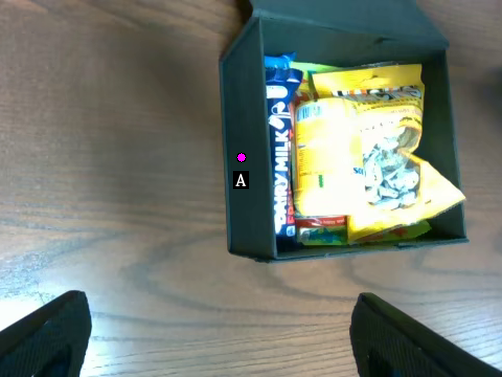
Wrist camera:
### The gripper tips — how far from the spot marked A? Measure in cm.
Approximately 19.9 centimeters.

